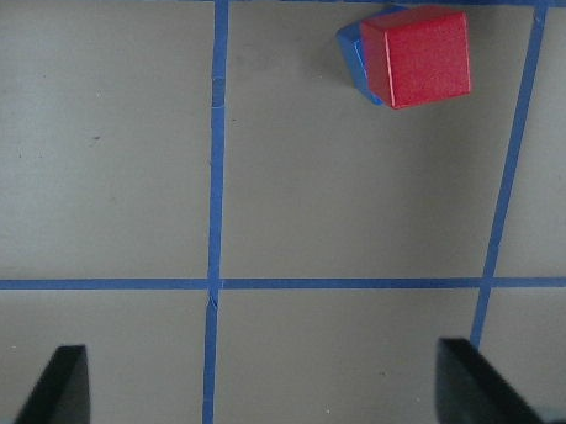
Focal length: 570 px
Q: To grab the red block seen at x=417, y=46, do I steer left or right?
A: Right!
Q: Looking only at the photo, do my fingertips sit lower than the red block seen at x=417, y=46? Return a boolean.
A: True.
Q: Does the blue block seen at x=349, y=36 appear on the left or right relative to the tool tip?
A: Looks like right.
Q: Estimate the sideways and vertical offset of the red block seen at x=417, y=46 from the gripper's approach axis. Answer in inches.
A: Aligning the claw with the red block seen at x=417, y=46 in the gripper's frame takes 4 inches to the right and 4 inches up.
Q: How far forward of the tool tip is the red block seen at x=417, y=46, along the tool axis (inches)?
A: 7 inches more.
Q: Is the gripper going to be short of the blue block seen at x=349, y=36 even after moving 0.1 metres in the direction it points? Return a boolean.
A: true
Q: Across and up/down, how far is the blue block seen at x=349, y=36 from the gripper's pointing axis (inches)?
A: It's 3 inches to the right and 4 inches up.
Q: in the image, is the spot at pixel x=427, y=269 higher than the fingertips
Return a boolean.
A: True.
